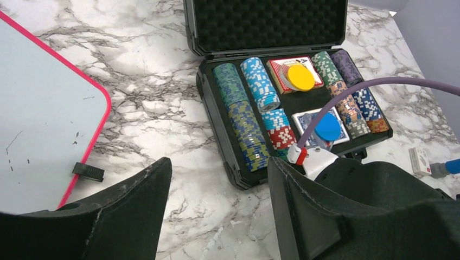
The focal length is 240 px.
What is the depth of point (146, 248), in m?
0.101
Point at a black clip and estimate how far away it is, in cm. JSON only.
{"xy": [91, 173], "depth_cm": 27.2}
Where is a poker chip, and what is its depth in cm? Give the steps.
Location: (264, 94)
Endpoints: (249, 89), (269, 80)
Apparent span = √((269 - 249)² + (89 - 80)²) = 22 px
Real span ≈ 3.5 cm
Distance = focal length · real span / apparent span = 240 · 3.5 / 22 = 38.2 cm
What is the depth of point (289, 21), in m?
0.430
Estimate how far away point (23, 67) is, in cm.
22.3
